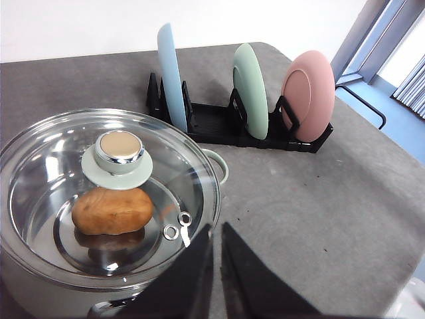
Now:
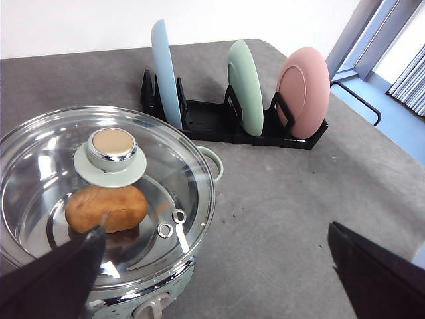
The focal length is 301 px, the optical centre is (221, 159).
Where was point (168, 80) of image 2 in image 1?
[173, 83]
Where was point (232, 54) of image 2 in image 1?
[237, 57]
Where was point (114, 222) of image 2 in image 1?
[120, 224]
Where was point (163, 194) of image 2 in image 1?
[168, 196]
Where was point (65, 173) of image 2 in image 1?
[72, 174]
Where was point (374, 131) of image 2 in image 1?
[380, 135]
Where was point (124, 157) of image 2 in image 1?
[131, 159]
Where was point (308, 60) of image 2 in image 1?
[313, 64]
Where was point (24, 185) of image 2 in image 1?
[31, 186]
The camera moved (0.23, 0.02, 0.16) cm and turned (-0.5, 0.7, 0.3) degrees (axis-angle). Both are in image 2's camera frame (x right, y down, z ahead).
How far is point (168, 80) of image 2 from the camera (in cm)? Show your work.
Match in image 1: (173, 83)
Lens distortion: small
Corrected for the turn = (173, 83) rotated by (0.5, -0.7, -0.3) degrees = (169, 80)
Shift in x = 169 - 168 = 1 px, too small to triangulate
Depth by eye ≈ 49.6 cm
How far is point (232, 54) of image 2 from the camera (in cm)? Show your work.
Match in image 1: (237, 57)
Lens distortion: small
Corrected for the turn = (237, 57) rotated by (0.5, -0.7, -0.3) degrees = (233, 54)
Shift in x = 233 - 232 = 1 px, too small to triangulate
Depth by eye ≈ 58.9 cm
